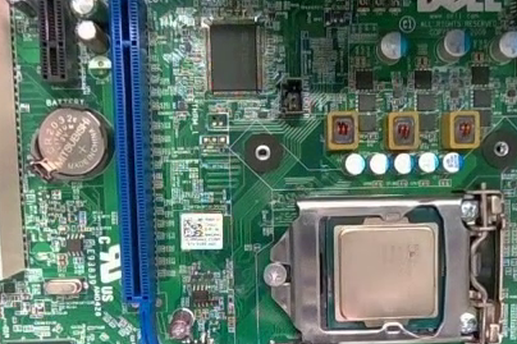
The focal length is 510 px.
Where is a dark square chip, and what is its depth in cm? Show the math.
Pixel: (234, 56)
Endpoints: (232, 24), (234, 92)
Apparent size = √((234 − 232)² + (92 − 24)²) = 68 px
Physical size ≈ 2.0 cm
Distance from the camera = focal length × physical size / apparent size = 510 × 2.0 / 68 = 15.0 cm
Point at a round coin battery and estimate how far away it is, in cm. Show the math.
Pixel: (72, 140)
Endpoints: (34, 140), (111, 144)
Apparent size = √((111 − 34)² + (144 − 140)²) = 77 px
Physical size ≈ 2.3 cm
Distance from the camera = focal length × physical size / apparent size = 510 × 2.3 / 77 = 15.2 cm
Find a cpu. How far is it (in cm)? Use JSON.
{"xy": [387, 270], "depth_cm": 15.7}
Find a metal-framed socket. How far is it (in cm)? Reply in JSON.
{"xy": [293, 271], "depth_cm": 15.8}
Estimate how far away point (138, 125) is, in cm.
14.6
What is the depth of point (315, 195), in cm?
16.0
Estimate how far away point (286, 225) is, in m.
0.160
